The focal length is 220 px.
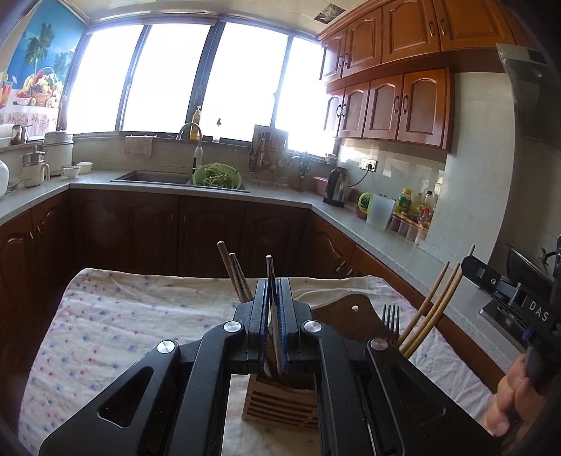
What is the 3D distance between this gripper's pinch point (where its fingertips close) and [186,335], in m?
0.25

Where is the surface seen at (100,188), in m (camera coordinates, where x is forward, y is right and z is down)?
(0.869, -0.889, -0.220)

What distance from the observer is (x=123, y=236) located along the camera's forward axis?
100.6 centimetres

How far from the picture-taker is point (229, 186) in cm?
126.7

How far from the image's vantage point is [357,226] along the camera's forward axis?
36.90 inches

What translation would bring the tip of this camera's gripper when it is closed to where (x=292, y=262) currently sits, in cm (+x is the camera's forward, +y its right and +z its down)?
(119.7, 14.1, 16.5)

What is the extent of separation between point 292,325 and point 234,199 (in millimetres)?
1055

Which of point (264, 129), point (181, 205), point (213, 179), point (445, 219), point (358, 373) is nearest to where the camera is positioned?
point (358, 373)

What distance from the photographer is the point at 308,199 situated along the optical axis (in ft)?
4.29

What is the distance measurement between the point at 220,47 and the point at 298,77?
749 mm

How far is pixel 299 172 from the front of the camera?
152.4 cm

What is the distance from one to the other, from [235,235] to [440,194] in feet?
3.47

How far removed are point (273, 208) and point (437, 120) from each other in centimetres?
95.9

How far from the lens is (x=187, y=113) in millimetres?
1471

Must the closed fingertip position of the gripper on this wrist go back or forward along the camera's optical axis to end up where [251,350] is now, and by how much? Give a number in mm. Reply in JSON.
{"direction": "back", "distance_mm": 60}

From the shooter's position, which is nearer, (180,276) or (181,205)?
(181,205)

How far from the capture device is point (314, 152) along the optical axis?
1.85 meters

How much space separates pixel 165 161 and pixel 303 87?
133.8 cm

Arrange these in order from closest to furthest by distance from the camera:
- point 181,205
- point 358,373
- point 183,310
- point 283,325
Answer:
1. point 358,373
2. point 283,325
3. point 183,310
4. point 181,205

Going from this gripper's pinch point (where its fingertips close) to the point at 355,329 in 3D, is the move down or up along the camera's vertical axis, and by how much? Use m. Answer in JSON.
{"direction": "down", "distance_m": 0.061}

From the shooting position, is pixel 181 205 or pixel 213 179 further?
pixel 213 179

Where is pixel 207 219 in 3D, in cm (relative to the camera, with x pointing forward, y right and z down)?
(110.4, -32.9, -5.9)

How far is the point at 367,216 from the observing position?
0.97m

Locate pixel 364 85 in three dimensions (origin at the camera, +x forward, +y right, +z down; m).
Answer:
(1.101, 0.627, -0.964)

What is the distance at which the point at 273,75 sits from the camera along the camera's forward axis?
153.4 centimetres

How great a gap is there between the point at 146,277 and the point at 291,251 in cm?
99.2

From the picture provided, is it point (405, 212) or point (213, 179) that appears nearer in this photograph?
point (405, 212)
